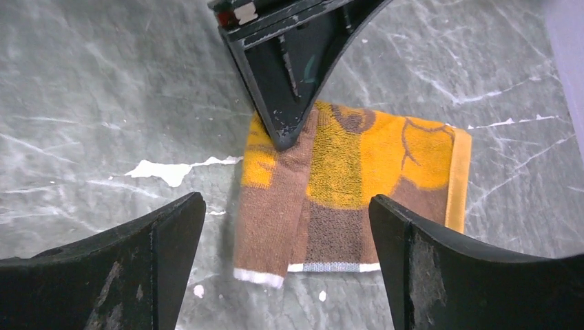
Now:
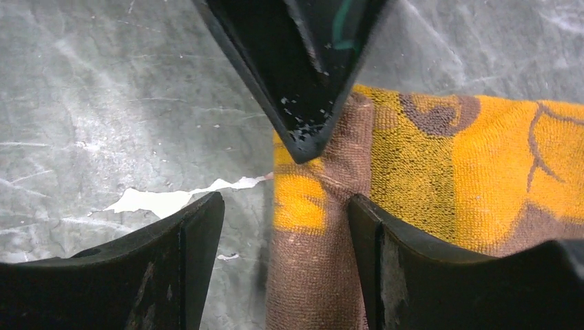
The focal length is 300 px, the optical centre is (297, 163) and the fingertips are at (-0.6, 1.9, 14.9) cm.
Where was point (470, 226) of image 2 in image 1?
[370, 189]
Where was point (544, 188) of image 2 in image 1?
[410, 168]
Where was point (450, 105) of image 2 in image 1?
[359, 114]
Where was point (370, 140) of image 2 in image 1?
[314, 133]
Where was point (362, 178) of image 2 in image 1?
[312, 157]
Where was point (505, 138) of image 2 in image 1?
[388, 137]
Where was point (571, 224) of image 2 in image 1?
[424, 191]
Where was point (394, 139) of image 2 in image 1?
[328, 132]
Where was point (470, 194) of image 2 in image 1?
[370, 169]
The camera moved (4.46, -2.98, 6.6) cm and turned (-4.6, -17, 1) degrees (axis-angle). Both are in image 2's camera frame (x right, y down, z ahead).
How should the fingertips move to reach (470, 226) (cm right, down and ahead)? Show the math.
Same point in image 1: (370, 189)
Lens distortion: small
Corrected for the turn = (370, 189) rotated by (4.6, 17, -1) degrees = (475, 164)
Parallax in y = 164 - 226 = -62 px
Pixels from centre = 164 - 163 = 1 px
Depth = (focal length × move down - pixels from centre × move ahead) / parallax = (300 × (-2.98) - 1 × 6.6) / (-62) = (-894 - 6.6) / (-62) = -900.6 / (-62) = 14.5 cm
Right of the camera = (x - centre x) × depth / focal length = (470 - 297) × 14.5 / 300 = 8.4 cm
Down from the camera = (y - centre y) × depth / focal length = (226 - 163) × 14.5 / 300 = 3.0 cm
Offset = (right, down, depth) - fingertips = (8.4, 3.0, 14.5) - (-0.6, 1.9, 14.9) = (9.0, 1.1, -0.4) cm
Would closing now pinch that exact spot? no
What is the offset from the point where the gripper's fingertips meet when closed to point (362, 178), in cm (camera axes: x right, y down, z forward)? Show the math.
Same point in image 1: (312, 157)
Lens distortion: small
Corrected for the turn = (312, 157) rotated by (4.6, 17, -1) degrees = (405, 130)
Parallax in y = 130 - 178 = -48 px
Pixels from centre = 130 - 163 = -33 px
Depth = (focal length × move down - pixels from centre × move ahead) / parallax = (300 × (-2.98) - (-33) × 6.6) / (-48) = (-894 - (-217.8)) / (-48) = -676.2 / (-48) = 14.1 cm
Right of the camera = (x - centre x) × depth / focal length = (362 - 297) × 14.1 / 300 = 3.1 cm
Down from the camera = (y - centre y) × depth / focal length = (178 - 163) × 14.1 / 300 = 0.7 cm
Offset = (right, down, depth) - fingertips = (3.1, 0.7, 14.1) - (-0.6, 1.9, 14.9) = (3.7, -1.2, -0.8) cm
Would closing now pinch that exact spot? maybe
